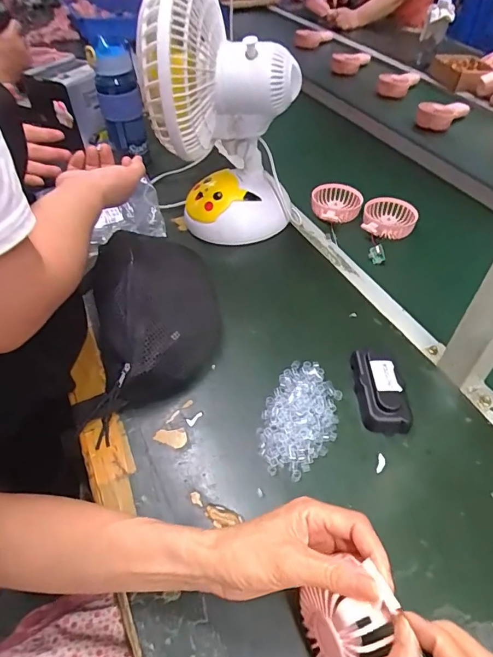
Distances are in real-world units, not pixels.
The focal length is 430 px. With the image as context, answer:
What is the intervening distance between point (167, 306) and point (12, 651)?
36.8cm

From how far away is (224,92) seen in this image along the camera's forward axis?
0.549 metres

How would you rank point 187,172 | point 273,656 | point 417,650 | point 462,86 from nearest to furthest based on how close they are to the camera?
point 417,650
point 273,656
point 187,172
point 462,86

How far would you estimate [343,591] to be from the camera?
27.4 cm

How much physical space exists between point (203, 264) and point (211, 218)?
0.104m

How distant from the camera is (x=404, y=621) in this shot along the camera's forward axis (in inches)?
9.95

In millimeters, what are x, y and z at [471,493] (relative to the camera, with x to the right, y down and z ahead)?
(216, 158, 416)

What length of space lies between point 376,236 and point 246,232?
23.1cm

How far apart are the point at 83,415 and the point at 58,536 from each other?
15.6 cm

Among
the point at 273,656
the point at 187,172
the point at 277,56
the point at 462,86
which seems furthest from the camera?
the point at 462,86

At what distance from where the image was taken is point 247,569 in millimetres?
291

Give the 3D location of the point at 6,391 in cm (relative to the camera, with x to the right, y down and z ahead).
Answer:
(-24.8, 6.5, 45.0)

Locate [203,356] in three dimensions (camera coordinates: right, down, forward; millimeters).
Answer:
(-50, 33, 502)

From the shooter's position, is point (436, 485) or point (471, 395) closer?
point (436, 485)

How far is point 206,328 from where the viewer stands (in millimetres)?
522

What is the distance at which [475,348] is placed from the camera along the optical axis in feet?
1.518

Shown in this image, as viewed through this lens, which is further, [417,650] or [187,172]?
[187,172]

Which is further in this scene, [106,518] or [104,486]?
[104,486]

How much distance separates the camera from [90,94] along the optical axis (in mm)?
818

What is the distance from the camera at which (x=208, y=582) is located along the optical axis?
1.014ft

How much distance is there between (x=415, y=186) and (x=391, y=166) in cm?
9.8

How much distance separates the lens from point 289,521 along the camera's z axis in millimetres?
306

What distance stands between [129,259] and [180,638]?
399 mm
